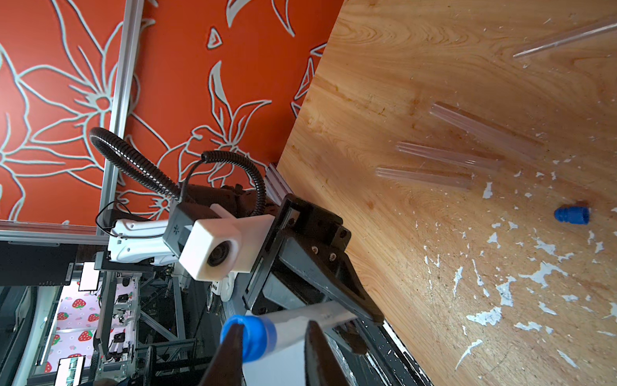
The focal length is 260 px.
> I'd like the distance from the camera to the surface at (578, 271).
11.5 in
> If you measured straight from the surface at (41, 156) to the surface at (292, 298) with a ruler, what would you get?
26.6 in
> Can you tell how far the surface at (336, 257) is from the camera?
8.9 in
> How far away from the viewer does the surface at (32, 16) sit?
16.1 in
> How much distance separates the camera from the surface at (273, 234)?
8.7 in
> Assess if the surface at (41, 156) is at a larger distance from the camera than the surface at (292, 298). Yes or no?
yes
